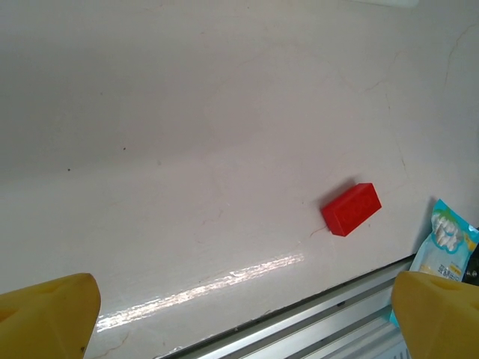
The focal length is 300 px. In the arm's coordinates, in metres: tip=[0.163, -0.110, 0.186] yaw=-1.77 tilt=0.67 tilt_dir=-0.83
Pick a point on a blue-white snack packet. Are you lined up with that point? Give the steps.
Blue-white snack packet: pixel (448, 239)
Where the gripper would land if lowered vertically: (158, 235)
Gap right in the image ≈ 0.376 m
Gap up in the image ≈ -0.025 m
Image right, in the arm's axes = (cos(yaw), sin(yaw)) = (cos(-1.77), sin(-1.77)) = (-0.198, -0.980)
Image up, in the arm's axes = (-sin(yaw), cos(yaw)) = (0.980, -0.198)
Move = gap right × image right + gap up × image up = 0.376 × (-0.198, -0.980) + (-0.025) × (0.980, -0.198) = (-0.099, -0.364) m
Goal = tip + move = (0.163, -0.110) + (-0.099, -0.364) = (0.064, -0.474) m
Length of the move = √((-0.099)² + (-0.364)²) = 0.377 m
Lined up (within 0.02 m)? 0.377 ≥ 0.02, so no
